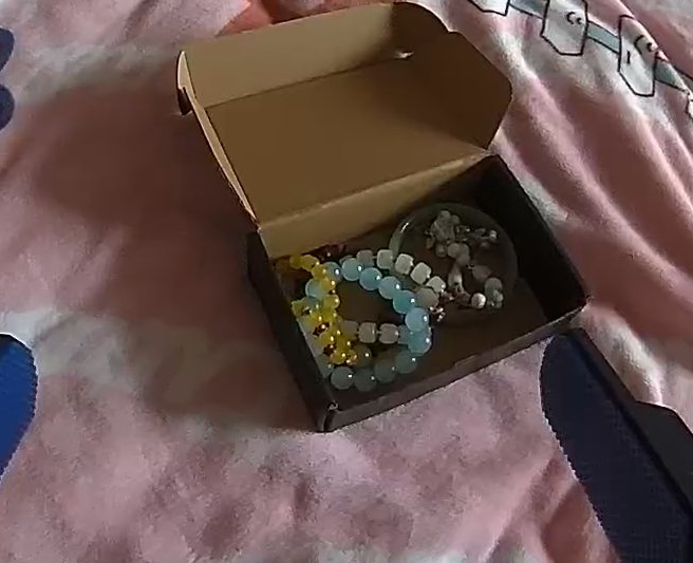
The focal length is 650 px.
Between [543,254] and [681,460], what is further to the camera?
[543,254]

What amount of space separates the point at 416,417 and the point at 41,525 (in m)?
0.190

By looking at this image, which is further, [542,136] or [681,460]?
[542,136]

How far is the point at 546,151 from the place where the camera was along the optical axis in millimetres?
390

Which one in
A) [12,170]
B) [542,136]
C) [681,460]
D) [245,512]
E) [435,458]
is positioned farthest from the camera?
[542,136]

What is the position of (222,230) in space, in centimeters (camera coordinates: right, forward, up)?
(-6.8, 35.0, 2.7)

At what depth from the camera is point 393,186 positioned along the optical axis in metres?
0.342

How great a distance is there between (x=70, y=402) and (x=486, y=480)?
207mm

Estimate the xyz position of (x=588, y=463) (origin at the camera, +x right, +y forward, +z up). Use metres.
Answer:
(0.042, 0.104, -0.032)

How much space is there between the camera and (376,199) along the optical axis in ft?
1.127

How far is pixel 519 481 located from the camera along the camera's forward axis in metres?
0.313

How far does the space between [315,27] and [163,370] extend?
0.223 meters

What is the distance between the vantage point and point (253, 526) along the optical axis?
285mm

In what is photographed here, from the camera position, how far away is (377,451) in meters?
0.312

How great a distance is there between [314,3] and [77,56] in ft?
0.553

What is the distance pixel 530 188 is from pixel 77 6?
0.334 m

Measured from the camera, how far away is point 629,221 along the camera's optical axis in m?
0.371

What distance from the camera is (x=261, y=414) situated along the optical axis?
310 millimetres

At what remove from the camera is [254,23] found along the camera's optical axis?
1.362 ft

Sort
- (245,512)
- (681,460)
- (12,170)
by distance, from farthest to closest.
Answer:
1. (12,170)
2. (245,512)
3. (681,460)

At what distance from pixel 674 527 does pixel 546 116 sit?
14.23 inches

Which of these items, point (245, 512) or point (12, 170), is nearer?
point (245, 512)

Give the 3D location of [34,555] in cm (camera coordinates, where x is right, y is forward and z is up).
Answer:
(-14.0, 26.1, -13.5)
